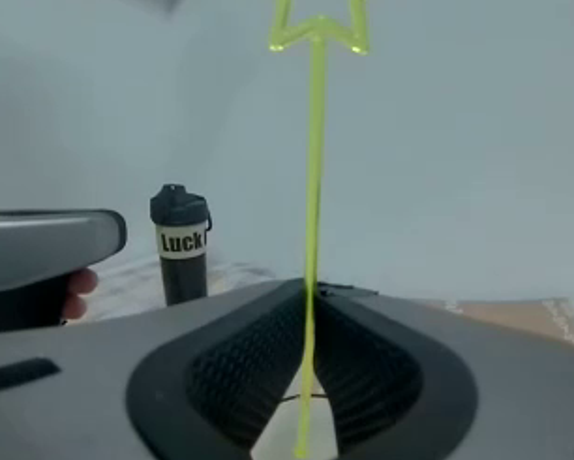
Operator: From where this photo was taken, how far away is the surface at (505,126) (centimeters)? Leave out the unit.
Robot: 37.2
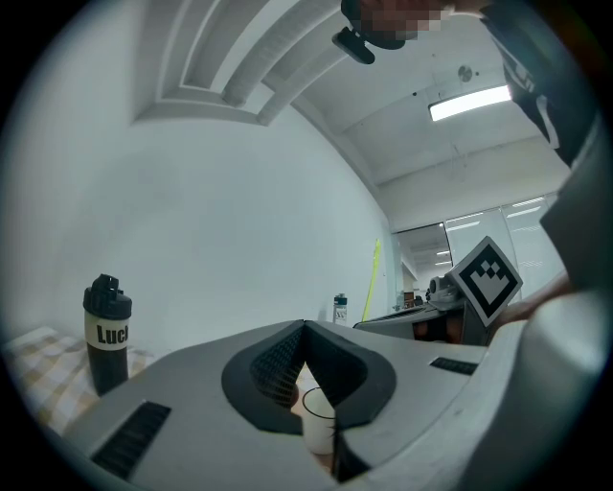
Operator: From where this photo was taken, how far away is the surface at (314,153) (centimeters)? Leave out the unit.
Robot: 100.8
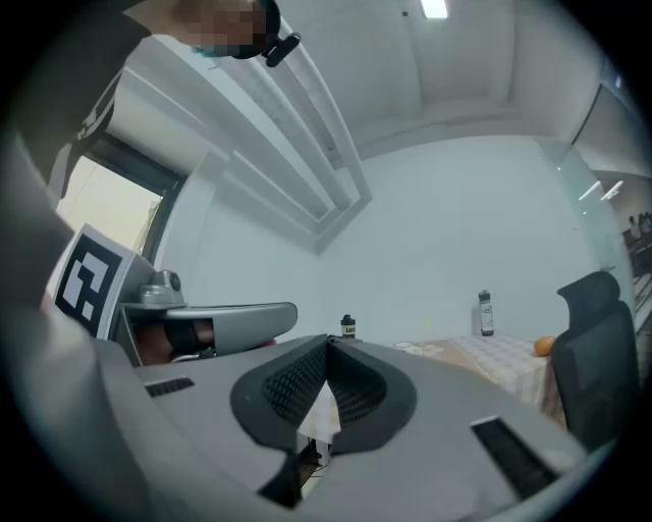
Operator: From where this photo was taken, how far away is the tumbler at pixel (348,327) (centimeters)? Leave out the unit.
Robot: 83.0
